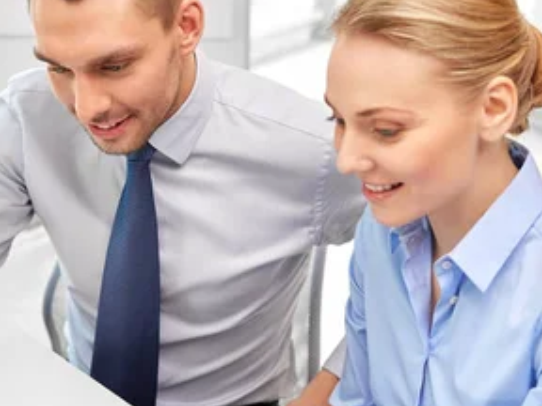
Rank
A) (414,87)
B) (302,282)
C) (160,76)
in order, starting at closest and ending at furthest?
1. (414,87)
2. (160,76)
3. (302,282)

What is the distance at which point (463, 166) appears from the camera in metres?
1.05

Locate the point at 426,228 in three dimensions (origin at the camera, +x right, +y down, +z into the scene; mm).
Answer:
(154, 25, 1164)

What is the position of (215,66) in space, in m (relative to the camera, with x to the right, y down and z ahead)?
(-0.07, -0.18, 1.53)

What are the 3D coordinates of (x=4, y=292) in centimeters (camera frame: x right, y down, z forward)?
(-69, 23, 296)

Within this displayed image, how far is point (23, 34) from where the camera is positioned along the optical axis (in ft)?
7.82

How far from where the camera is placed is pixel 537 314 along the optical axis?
104 centimetres

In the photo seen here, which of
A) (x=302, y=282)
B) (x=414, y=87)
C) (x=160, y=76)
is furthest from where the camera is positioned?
(x=302, y=282)

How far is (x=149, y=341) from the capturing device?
146 cm

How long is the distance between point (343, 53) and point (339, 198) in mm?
497

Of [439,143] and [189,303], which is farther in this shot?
[189,303]

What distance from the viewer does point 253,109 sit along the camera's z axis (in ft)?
4.95

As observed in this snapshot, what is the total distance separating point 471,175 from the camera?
1.08m

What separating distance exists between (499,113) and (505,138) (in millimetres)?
71

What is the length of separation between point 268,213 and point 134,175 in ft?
0.61

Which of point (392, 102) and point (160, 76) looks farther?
point (160, 76)

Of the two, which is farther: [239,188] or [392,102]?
[239,188]

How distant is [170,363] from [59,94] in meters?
0.42

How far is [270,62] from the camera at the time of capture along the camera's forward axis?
4405 mm

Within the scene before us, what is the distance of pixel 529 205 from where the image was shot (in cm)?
108

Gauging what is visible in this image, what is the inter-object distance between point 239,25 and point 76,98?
1144 millimetres

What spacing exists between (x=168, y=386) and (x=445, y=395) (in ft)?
1.85

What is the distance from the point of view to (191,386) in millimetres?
1593
